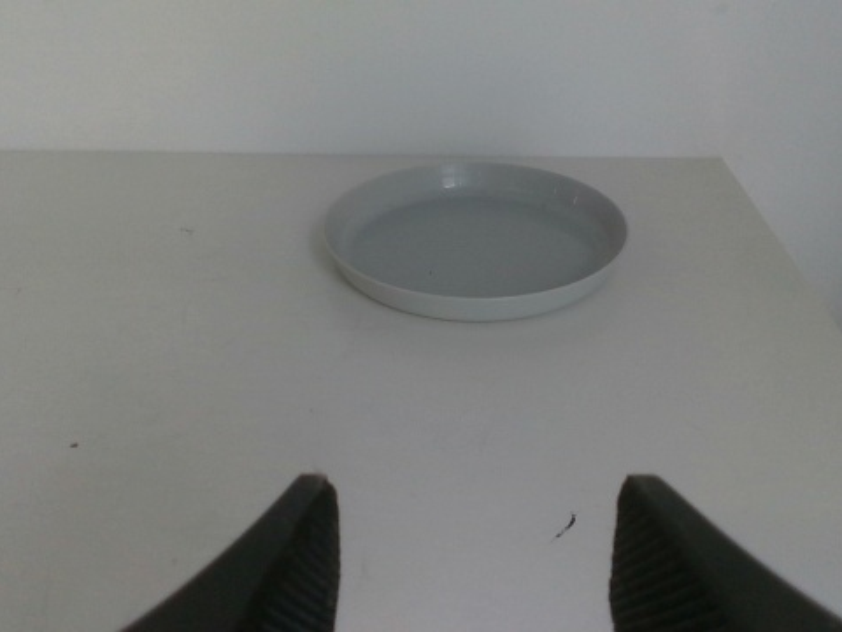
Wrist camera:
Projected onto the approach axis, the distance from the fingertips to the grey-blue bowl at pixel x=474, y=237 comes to 40.0 cm.
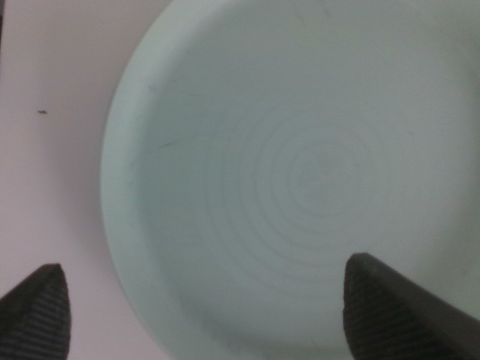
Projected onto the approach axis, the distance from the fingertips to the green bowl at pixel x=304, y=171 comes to 8.0 cm.
